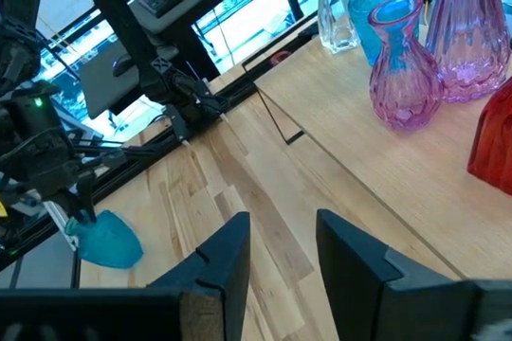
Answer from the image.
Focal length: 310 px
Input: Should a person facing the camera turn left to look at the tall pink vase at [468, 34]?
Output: yes
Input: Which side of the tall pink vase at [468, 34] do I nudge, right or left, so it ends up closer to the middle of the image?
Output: right
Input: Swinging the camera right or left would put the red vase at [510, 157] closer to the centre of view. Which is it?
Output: right
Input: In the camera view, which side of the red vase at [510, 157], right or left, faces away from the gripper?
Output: right
